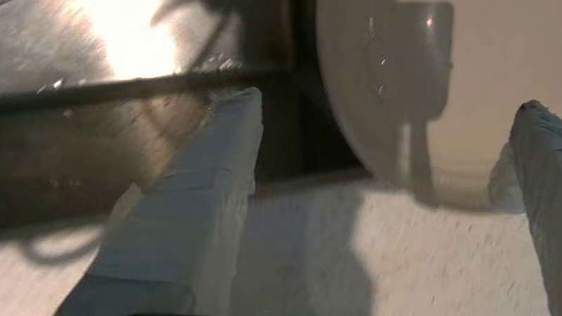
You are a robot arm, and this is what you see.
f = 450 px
Q1. Does the camera see the spot at pixel (401, 16) at a greater distance than the spot at pixel (297, 217)?
(a) No
(b) Yes
A1. a

Q2. Range to the spot at pixel (285, 282)?
(a) 15.4 in
(b) 35.5 in
(c) 10.2 in
(d) 23.4 in
A2. c

Q3. What is the distance between the camera and the spot at pixel (351, 223)?
(a) 10.0 in
(b) 6.8 in
A3. a

Q4. Give the depth of the spot at pixel (332, 271) relative to the camera.
(a) 41.7 in
(b) 16.4 in
(c) 10.3 in
(d) 26.1 in
A4. c

Q5. Straight-line distance, the spot at pixel (401, 16) to the spot at pixel (285, 282)?
(a) 13.5 in
(b) 6.2 in
(c) 9.1 in
A5. b

